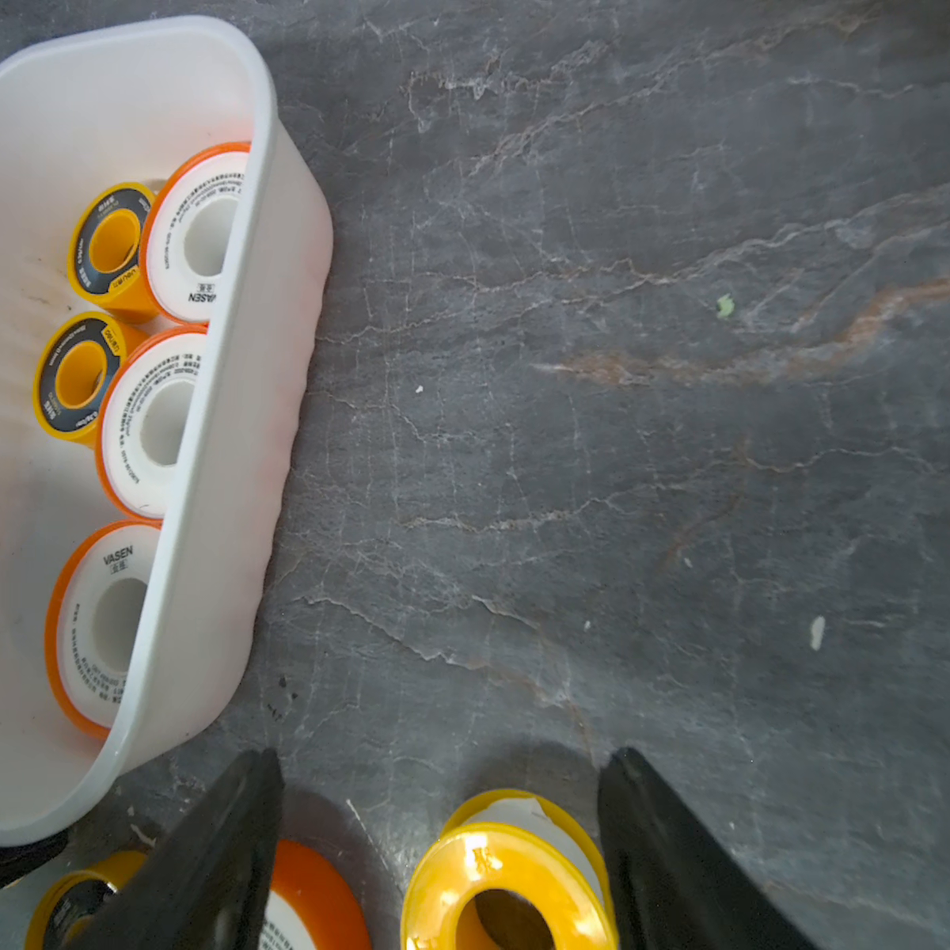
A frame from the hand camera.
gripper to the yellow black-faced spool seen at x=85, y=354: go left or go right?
left
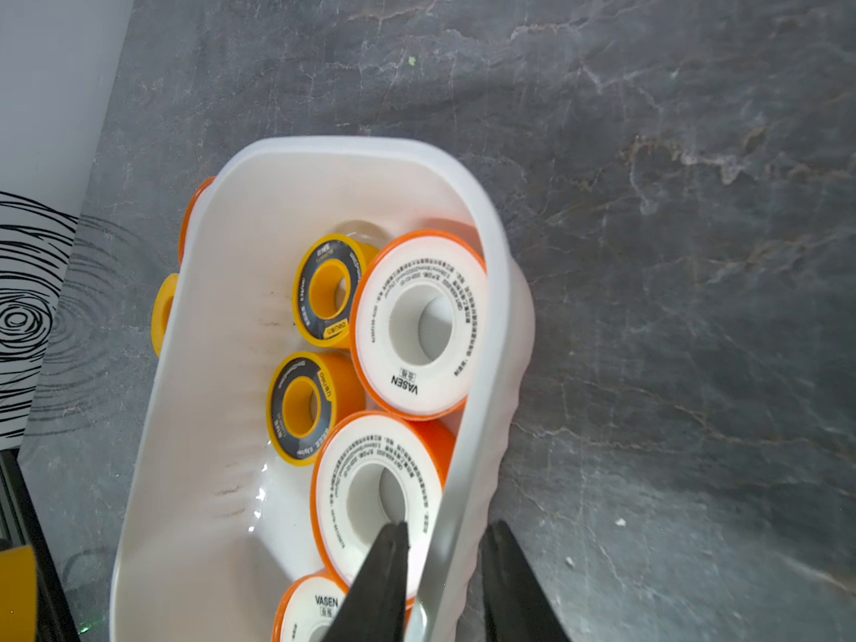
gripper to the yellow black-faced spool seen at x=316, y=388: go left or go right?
left
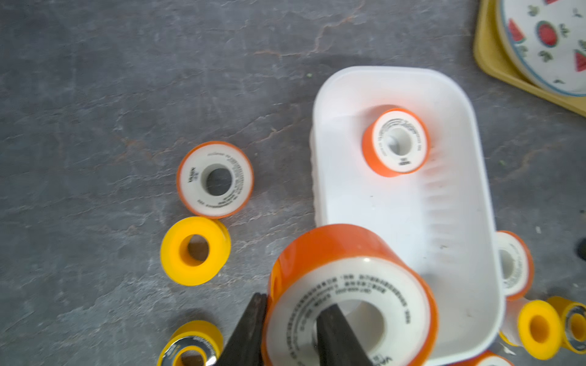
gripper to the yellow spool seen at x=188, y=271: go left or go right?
left
